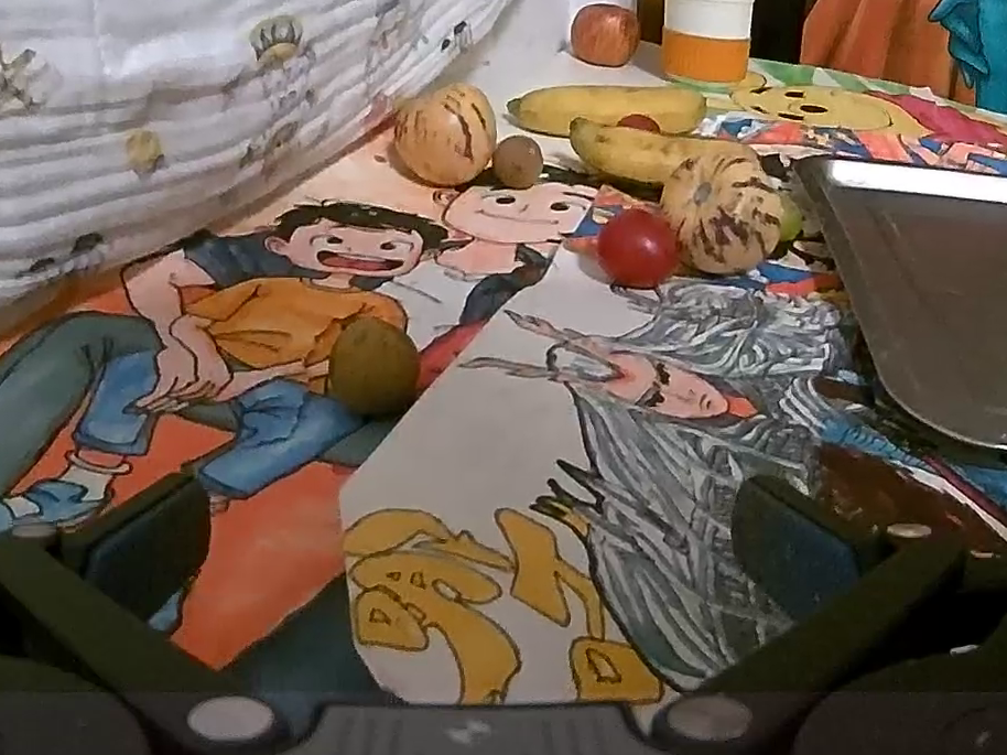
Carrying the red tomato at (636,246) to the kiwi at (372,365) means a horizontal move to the left in the frame.
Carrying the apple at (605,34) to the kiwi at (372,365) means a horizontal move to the left in the frame.
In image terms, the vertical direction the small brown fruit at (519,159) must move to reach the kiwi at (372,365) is down.
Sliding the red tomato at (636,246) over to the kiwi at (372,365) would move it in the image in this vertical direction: down.
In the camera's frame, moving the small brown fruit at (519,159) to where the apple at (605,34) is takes 0.101 meters to the right, 0.168 meters up and 0.309 meters forward.
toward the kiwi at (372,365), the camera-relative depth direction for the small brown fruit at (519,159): closer
